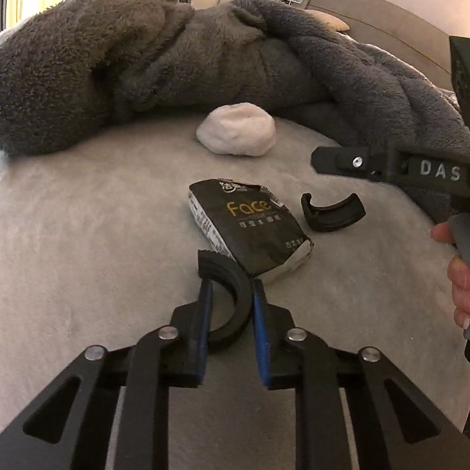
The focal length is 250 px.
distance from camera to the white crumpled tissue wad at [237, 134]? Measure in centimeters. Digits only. 19.9
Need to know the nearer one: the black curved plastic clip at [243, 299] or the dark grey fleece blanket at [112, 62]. black curved plastic clip
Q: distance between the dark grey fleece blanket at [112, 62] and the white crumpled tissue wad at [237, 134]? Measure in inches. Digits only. 4.8
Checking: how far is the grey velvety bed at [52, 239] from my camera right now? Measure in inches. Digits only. 4.6
